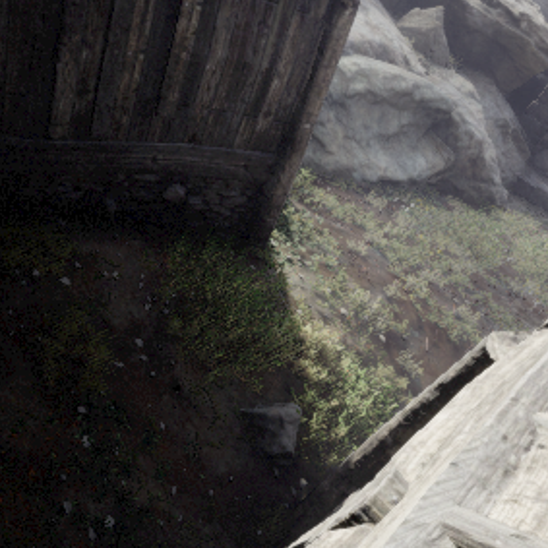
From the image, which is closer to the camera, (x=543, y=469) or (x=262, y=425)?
(x=543, y=469)

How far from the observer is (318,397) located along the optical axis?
8219mm

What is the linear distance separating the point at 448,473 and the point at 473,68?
20.8 metres

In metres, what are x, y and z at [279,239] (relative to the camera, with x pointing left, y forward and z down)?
(-0.02, 9.93, -0.48)

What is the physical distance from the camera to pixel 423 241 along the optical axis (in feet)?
43.3

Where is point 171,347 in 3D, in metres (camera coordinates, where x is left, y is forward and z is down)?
(1.27, 7.33, 0.91)

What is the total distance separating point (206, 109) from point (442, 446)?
18.4 feet

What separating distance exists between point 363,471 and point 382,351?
3.79 m

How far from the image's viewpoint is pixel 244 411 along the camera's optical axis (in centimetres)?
736

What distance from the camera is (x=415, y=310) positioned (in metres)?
10.6

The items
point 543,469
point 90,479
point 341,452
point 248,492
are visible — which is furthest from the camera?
point 341,452

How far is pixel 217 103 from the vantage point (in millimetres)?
7643

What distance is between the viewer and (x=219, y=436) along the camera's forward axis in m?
7.08

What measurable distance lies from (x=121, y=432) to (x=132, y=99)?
12.1 feet

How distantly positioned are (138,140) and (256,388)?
3.24 meters

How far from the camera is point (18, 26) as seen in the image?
5947 millimetres

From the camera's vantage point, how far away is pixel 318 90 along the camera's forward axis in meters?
8.23

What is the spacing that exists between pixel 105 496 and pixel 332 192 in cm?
826

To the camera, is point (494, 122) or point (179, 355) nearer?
point (179, 355)

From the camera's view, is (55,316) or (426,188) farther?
(426,188)

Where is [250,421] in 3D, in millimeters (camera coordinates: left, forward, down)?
(313, 7394, 1812)

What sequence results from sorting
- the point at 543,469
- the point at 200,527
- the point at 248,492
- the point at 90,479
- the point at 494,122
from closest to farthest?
1. the point at 543,469
2. the point at 90,479
3. the point at 200,527
4. the point at 248,492
5. the point at 494,122

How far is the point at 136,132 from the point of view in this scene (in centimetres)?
730
